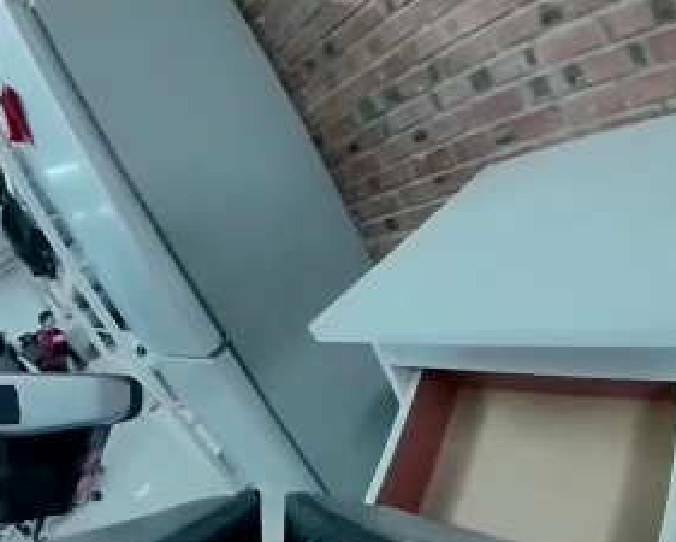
1. Does the camera see the tall grey cabinet at pixel (181, 177) at a greater distance than the spot at pixel (123, 475)?
Options: No | Yes
No
2. If I'm looking through this camera, how far away is the spot at pixel (390, 396)?
Options: 182 cm | 108 cm | 65 cm
108 cm
3. how far is the tall grey cabinet at pixel (181, 177) from the spot at pixel (316, 287) in real life
Options: 13 cm | 19 cm | 42 cm | 28 cm
42 cm
4. Of the spot at pixel (316, 287) and the spot at pixel (131, 244), which one is farther from the camera?
Options: the spot at pixel (316, 287) | the spot at pixel (131, 244)
the spot at pixel (316, 287)
5. Which is the closer of the two, the spot at pixel (429, 167) or the spot at pixel (155, 463)?
Options: the spot at pixel (155, 463) | the spot at pixel (429, 167)
the spot at pixel (429, 167)
6. What depth does the camera see the spot at pixel (578, 311) at?
Options: 259 cm | 25 cm | 118 cm | 54 cm
25 cm
7. For the log: distance between the spot at pixel (429, 167) and the spot at pixel (390, 396)?
Options: 33 cm | 17 cm | 8 cm | 67 cm
67 cm
